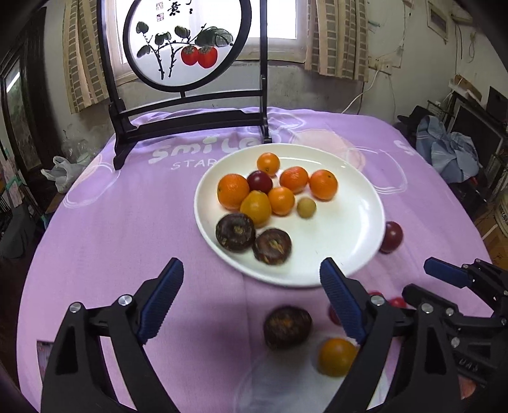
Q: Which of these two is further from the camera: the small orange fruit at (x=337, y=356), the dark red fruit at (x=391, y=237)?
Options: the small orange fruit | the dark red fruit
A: the dark red fruit
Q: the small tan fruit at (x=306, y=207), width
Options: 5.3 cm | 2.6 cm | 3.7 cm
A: 2.6 cm
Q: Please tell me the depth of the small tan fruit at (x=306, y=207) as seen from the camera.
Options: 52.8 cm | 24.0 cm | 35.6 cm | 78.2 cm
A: 24.0 cm
